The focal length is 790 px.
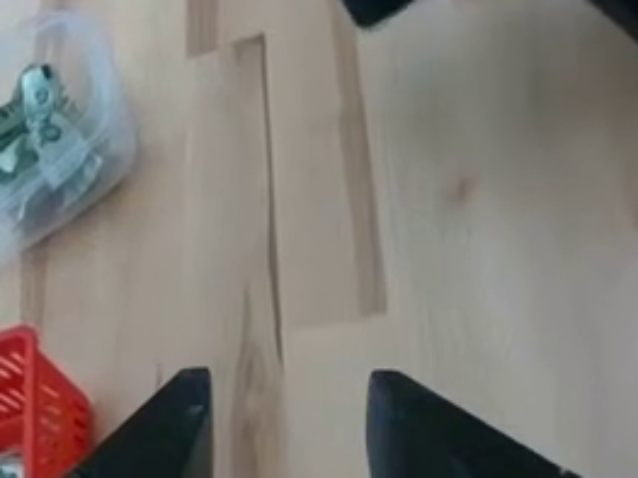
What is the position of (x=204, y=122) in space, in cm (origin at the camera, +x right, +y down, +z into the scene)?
(-5.5, -5.5, 37.0)

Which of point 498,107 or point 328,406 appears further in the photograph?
point 498,107

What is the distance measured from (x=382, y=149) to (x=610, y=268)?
0.101m

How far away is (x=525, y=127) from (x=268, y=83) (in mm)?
119

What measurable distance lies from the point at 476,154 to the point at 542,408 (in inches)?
3.99

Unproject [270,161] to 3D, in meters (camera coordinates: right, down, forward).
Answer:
(-0.023, -0.034, 0.348)

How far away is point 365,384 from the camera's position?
0.951 feet

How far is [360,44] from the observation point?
1.170 ft

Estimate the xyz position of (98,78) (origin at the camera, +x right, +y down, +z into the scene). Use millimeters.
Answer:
(-117, -85, 407)

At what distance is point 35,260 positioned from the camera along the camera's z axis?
0.373 meters

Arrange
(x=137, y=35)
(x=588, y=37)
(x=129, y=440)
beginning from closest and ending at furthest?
(x=129, y=440), (x=588, y=37), (x=137, y=35)

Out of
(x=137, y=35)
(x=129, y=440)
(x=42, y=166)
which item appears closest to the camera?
(x=129, y=440)

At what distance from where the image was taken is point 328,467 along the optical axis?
281mm

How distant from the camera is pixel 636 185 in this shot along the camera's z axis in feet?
0.940

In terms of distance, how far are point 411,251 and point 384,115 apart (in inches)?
2.55

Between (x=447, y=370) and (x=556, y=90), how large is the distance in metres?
0.116

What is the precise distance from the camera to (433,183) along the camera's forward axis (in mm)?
315

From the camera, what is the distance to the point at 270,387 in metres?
0.302

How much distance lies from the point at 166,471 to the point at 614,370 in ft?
0.720

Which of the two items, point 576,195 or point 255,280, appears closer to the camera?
point 576,195

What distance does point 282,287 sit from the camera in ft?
1.046

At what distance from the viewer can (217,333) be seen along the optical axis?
0.320m
